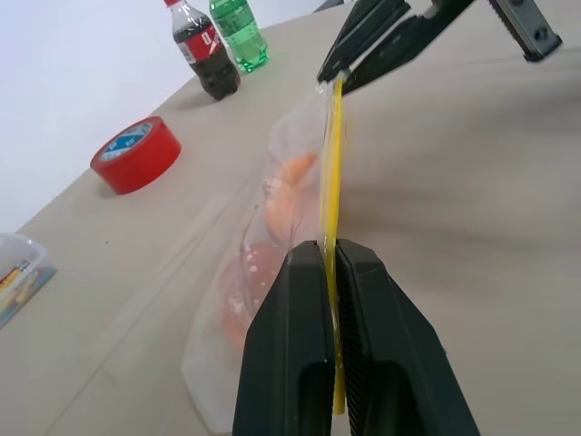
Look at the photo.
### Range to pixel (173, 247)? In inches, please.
12.3 inches

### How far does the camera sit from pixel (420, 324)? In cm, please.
6.5 centimetres

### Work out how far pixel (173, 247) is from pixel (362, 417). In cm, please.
27.3 centimetres

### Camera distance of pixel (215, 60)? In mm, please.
503 millimetres

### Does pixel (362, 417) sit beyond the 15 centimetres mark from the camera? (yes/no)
No

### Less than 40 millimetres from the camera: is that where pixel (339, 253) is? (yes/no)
No

